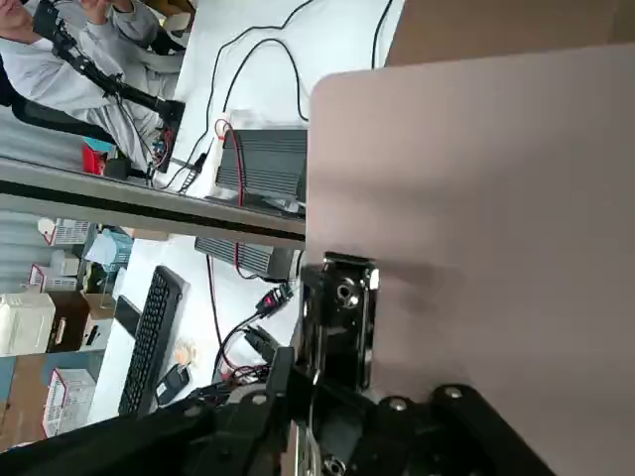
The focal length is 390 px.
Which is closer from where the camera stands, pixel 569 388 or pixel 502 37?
pixel 569 388

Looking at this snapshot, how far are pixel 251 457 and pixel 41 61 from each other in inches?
73.66

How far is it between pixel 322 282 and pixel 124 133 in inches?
68.10

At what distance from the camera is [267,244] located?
1.680 feet

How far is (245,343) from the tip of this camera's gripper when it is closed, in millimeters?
652

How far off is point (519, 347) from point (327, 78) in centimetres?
10.1

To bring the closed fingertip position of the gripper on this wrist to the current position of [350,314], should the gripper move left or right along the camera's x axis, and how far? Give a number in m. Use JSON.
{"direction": "right", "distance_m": 0.018}

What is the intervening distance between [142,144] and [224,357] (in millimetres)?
1106

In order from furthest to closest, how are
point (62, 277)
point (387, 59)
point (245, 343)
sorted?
point (62, 277) → point (245, 343) → point (387, 59)

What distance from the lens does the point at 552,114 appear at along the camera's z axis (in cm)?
9.9

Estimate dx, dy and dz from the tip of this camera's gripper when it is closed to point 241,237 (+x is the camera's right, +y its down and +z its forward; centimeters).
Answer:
(-8.8, -5.8, 32.1)

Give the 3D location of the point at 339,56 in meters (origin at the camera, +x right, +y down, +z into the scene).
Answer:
(0.037, -0.339, 0.692)

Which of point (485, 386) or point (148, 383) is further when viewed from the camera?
point (148, 383)

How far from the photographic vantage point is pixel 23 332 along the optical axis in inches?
96.03

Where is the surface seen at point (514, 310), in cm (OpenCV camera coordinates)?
(5.6, 1.9, 11.0)

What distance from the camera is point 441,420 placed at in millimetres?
100

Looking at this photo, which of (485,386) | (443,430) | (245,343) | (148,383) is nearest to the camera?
(443,430)

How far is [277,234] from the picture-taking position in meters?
0.517

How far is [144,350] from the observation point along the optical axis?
0.991 metres

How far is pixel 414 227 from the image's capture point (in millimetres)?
116

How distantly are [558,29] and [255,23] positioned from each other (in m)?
0.641

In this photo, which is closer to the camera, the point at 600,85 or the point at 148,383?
the point at 600,85

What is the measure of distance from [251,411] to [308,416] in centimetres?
1.5

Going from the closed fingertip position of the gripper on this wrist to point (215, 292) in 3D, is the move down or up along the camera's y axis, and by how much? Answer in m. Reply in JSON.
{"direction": "down", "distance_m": 0.058}

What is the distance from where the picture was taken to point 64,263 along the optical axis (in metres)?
2.901

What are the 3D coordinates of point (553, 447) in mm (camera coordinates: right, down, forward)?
(67, 59, 110)

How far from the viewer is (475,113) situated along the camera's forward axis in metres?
0.105
